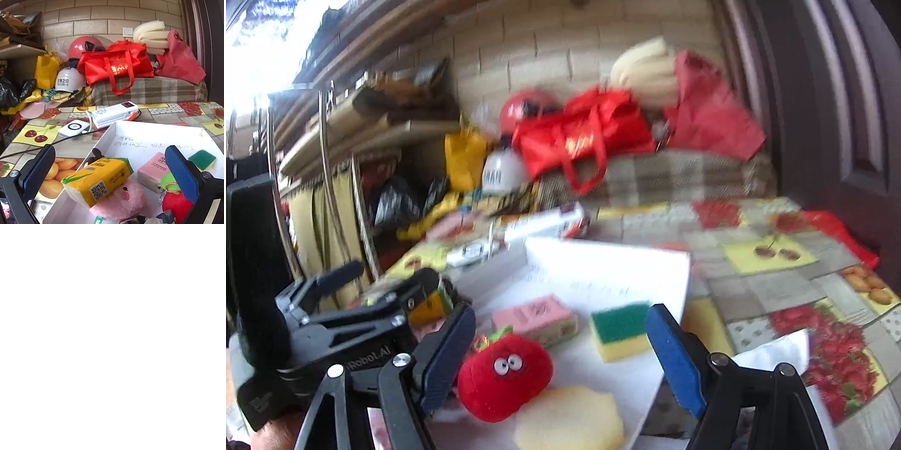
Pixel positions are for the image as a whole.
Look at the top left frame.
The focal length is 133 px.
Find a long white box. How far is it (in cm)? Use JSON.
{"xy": [114, 114], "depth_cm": 40.5}
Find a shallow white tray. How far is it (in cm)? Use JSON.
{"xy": [154, 133], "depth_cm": 31.5}
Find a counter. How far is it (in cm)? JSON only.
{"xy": [193, 118], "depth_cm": 44.3}
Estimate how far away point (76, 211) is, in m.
0.14
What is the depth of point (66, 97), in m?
0.74
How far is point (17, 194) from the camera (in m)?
0.05
